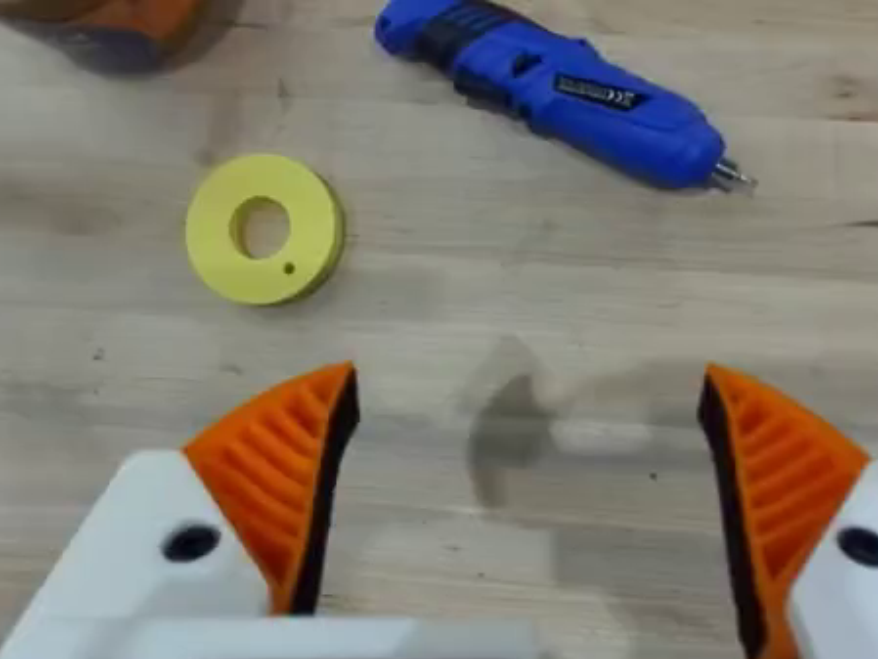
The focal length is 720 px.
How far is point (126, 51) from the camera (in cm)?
40.4
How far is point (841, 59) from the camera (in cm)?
40.6
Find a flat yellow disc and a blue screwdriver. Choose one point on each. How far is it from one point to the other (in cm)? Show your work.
Flat yellow disc: pixel (263, 227), depth ≈ 42.4 cm
Blue screwdriver: pixel (550, 88), depth ≈ 37.7 cm
Offset in the image plane ≈ 18.0 cm
Depth offset = 42.4 − 37.7 = 4.7 cm
Total distance = √(offset in the image plane² + depth offset²) = √(18.0² + 4.7²) = 18.6 cm
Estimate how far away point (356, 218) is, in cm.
42.2
